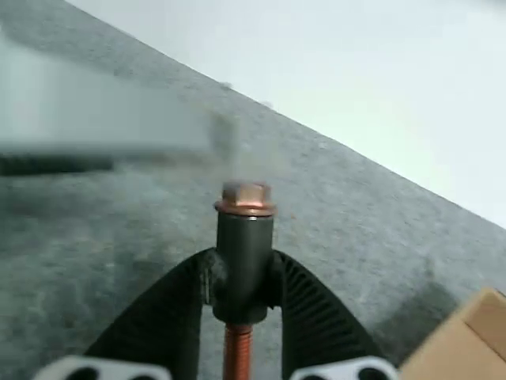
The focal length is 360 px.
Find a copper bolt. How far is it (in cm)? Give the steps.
Location: (246, 197)
Edge pixels: (220, 199), (270, 199)
Apparent span = 270 − 220 = 50 px
Actual span ≈ 1.7 cm
Distance = focal length × actual span / apparent span = 360 × 1.7 / 50 = 12.2 cm
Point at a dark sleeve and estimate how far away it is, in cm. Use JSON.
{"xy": [243, 253], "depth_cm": 11.3}
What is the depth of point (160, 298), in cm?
9.3
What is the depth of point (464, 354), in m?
0.256
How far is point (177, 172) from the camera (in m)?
0.316
